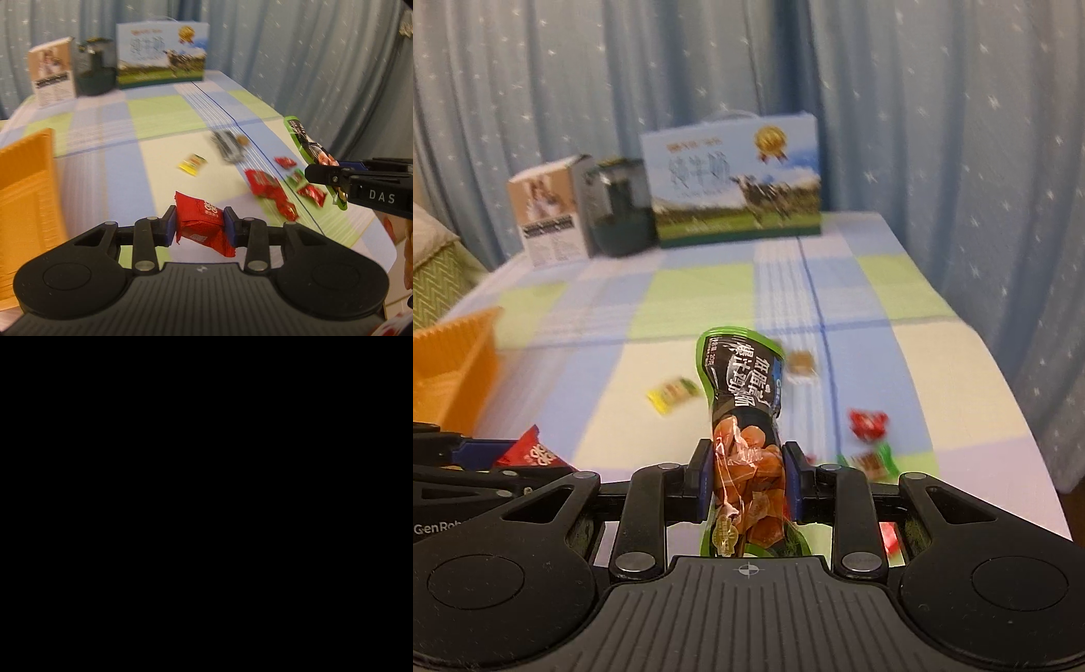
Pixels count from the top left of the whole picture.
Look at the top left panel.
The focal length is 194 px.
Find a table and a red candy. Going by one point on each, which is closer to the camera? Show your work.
Table: pixel (160, 113), depth ≈ 42.6 cm
Red candy: pixel (200, 223), depth ≈ 13.2 cm
Depths: 13.2 < 42.6
Answer: red candy
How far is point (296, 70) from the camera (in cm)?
83.0
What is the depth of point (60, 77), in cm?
39.4
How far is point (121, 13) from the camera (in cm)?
57.8
